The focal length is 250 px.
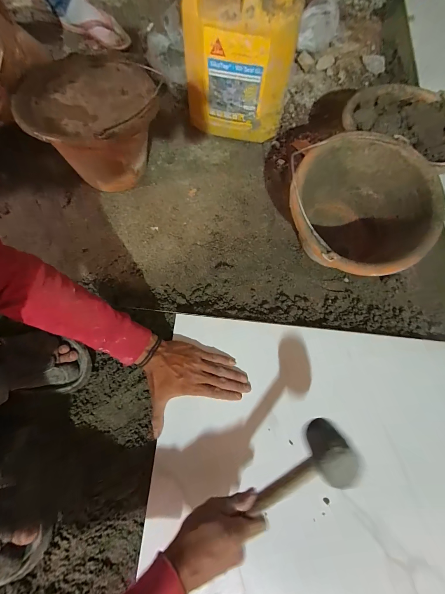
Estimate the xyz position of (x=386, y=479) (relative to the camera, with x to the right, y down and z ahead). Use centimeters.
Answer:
(27.7, 30.9, 42.4)

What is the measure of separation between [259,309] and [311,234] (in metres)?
0.185

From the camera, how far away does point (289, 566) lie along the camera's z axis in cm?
42.9

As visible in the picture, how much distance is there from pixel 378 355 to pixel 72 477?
23.40 inches

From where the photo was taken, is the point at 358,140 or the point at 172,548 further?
the point at 358,140

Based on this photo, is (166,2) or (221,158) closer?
(221,158)

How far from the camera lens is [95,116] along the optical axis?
496mm

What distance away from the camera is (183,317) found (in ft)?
1.642

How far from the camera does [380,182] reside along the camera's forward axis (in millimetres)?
506

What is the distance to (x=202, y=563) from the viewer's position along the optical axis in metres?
0.308

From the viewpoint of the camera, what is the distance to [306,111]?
74.0 cm

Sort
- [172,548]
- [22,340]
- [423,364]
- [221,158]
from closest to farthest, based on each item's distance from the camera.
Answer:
1. [172,548]
2. [22,340]
3. [423,364]
4. [221,158]

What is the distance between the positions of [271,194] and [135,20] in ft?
2.677

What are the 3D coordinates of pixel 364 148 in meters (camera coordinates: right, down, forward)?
(0.261, -0.272, 0.466)

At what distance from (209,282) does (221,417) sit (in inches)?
11.52

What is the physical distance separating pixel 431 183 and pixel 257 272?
1.109ft

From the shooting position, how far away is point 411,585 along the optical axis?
40.2 centimetres

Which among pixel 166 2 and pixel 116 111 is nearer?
pixel 116 111

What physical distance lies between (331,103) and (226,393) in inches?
33.87

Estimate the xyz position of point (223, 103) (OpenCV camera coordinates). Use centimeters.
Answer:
(0.3, -46.0, 60.6)

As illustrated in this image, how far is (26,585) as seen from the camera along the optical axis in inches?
14.25

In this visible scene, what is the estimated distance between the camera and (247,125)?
0.640 m

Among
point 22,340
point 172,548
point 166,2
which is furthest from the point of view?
point 166,2
